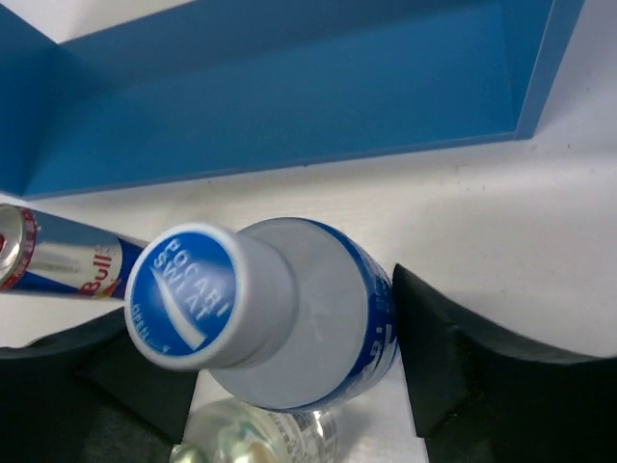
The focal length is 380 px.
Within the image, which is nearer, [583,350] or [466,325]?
[466,325]

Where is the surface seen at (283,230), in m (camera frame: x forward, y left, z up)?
(0.108, 0.009, 0.000)

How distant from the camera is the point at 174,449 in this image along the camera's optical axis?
0.109 metres

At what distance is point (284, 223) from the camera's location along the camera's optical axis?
4.41 inches

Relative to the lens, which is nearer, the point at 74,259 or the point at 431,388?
the point at 431,388

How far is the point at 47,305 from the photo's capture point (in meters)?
0.373

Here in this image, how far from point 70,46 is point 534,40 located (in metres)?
0.500

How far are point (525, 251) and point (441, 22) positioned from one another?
18.5 cm

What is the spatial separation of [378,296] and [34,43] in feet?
1.751

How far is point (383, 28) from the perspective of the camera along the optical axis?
308 mm

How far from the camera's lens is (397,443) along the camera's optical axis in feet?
0.782

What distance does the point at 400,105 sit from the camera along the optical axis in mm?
288

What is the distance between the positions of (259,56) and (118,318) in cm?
31.0

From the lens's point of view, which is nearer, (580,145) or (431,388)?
(431,388)

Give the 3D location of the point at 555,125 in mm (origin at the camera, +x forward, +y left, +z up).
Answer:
(252, -161, 69)

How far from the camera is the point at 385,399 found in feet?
0.810

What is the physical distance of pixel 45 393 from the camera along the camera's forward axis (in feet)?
0.194
